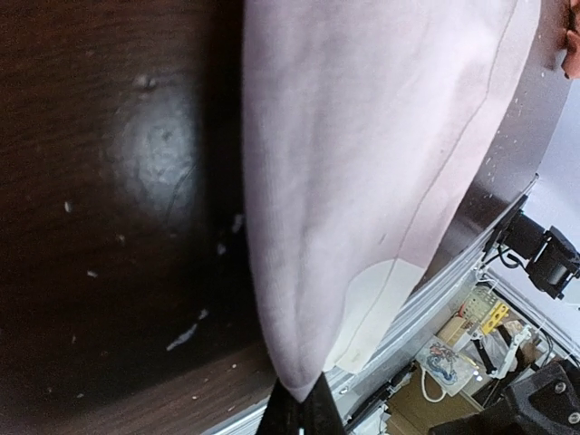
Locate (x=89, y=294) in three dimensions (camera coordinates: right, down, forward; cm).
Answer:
(-4.1, 1.3, 4.9)

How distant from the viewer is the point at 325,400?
0.238ft

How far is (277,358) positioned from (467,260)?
0.325 m

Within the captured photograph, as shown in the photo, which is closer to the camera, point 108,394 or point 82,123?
point 82,123

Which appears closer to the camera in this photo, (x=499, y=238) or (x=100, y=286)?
(x=100, y=286)

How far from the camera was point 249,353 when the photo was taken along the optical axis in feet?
0.343

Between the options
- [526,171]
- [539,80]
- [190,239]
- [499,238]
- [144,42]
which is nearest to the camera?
[144,42]

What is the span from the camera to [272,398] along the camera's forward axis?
7.4cm

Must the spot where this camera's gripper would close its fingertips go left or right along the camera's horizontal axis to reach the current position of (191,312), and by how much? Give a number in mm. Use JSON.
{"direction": "left", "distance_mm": 28}

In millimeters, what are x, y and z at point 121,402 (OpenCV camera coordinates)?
(-55, 55, 73)

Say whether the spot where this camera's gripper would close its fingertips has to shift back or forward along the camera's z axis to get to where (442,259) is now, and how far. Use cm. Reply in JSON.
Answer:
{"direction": "forward", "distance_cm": 13.0}

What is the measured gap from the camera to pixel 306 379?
8.4 cm

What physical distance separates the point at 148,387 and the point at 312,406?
5.0 centimetres

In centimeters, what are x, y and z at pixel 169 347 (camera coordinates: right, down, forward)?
(-3.5, 3.3, 7.3)

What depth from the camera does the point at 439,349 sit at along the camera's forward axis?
0.630m

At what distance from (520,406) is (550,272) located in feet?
1.292

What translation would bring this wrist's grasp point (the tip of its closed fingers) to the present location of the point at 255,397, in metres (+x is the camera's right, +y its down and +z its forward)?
(-0.023, 0.034, 0.044)

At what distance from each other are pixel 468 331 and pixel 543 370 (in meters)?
0.715

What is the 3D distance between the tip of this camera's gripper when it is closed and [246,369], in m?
0.028

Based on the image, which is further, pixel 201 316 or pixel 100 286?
pixel 201 316

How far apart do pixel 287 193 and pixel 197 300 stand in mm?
35

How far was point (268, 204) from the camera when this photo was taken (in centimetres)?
6.0

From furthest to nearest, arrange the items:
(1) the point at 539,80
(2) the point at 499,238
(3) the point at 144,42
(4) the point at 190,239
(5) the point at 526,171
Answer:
(2) the point at 499,238 → (5) the point at 526,171 → (1) the point at 539,80 → (4) the point at 190,239 → (3) the point at 144,42

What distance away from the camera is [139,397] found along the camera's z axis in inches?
3.03

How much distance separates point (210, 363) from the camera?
0.300 ft

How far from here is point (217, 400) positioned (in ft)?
0.368

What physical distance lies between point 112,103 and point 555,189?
0.783 metres
